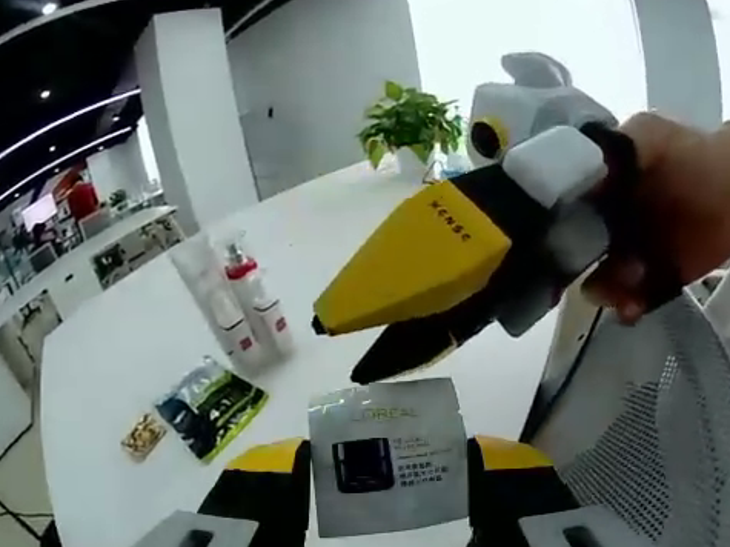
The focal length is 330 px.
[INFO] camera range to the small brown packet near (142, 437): 29.5 cm
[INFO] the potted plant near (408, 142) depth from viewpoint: 105.0 cm
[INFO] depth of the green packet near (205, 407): 32.9 cm
